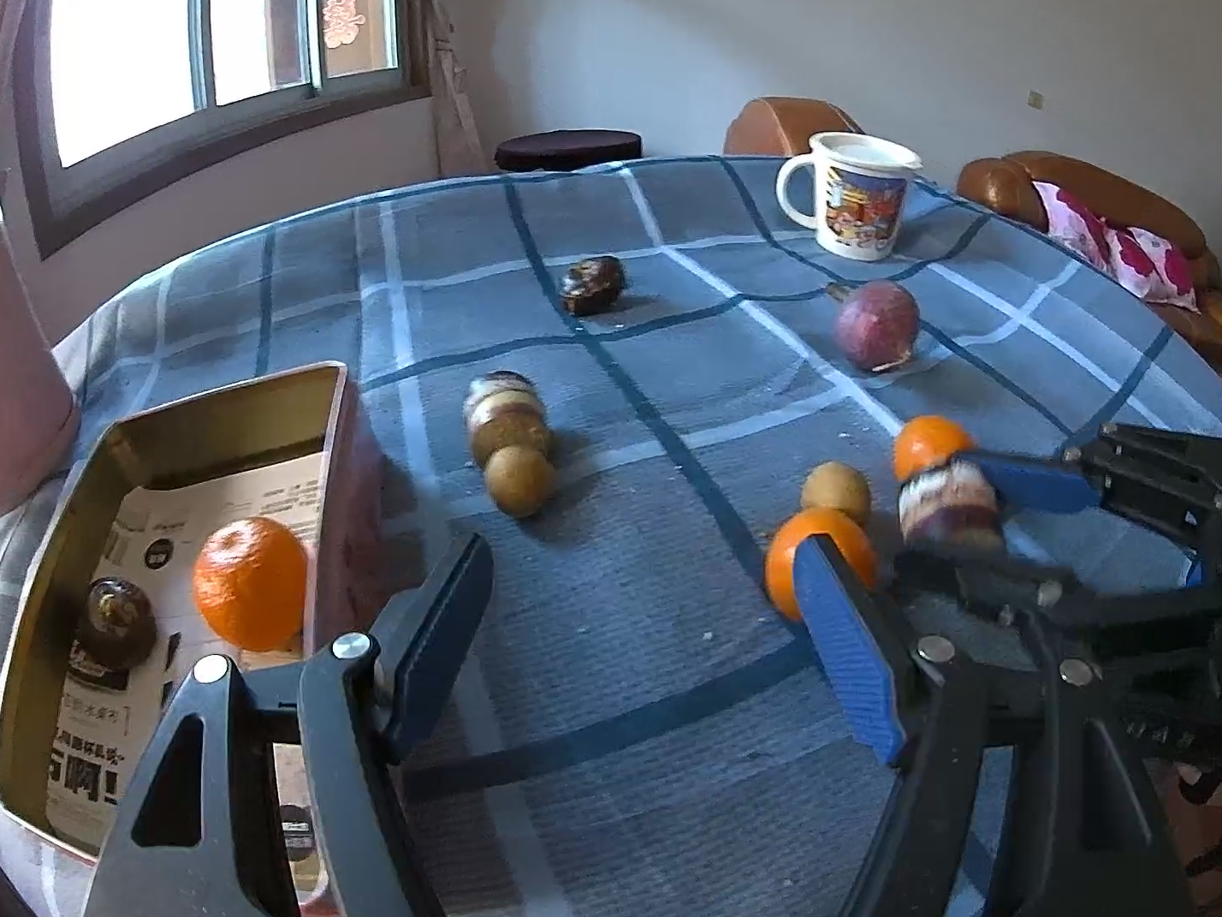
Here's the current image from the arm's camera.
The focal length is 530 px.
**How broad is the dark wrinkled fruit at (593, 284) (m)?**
0.040

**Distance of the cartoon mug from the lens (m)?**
0.368

